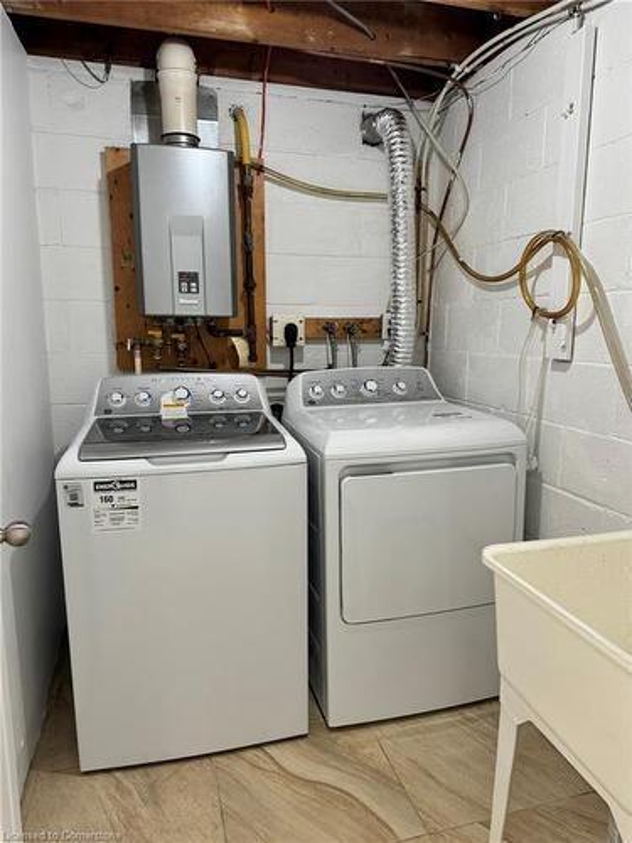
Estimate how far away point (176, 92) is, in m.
1.905
